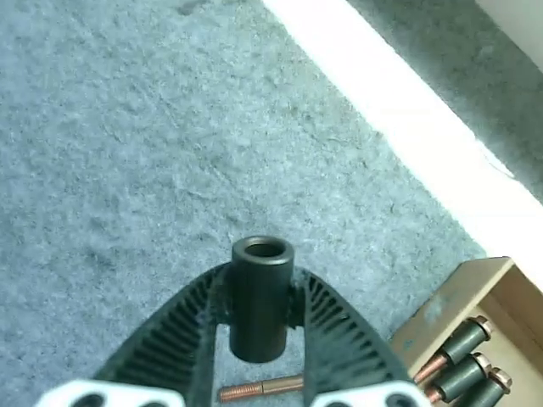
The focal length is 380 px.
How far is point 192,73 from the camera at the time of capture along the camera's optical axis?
0.306 meters

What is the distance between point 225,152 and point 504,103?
0.868 feet

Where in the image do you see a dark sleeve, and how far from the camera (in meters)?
[262,313], 0.114 meters

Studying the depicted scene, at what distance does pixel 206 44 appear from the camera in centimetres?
31.3

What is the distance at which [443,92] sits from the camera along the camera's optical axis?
1.144 feet

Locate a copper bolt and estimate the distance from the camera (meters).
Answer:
(259,390), 0.261 meters

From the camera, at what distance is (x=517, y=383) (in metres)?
0.302

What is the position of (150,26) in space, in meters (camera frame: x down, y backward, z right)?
(-0.142, -0.308, -0.105)

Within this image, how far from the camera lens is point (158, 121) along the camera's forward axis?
0.965 ft

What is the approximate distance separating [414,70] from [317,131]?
0.370 ft

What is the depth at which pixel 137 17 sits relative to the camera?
0.308 meters

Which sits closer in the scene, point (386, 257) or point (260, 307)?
point (260, 307)

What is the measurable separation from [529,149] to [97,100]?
37.4cm

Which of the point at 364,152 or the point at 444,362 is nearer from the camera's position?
the point at 444,362

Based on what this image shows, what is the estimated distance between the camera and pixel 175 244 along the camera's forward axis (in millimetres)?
278

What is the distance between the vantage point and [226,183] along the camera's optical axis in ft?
0.964

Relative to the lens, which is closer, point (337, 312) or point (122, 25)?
point (337, 312)

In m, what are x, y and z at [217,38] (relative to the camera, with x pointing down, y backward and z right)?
(-0.136, -0.316, -0.053)

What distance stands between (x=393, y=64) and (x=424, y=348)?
0.239 meters
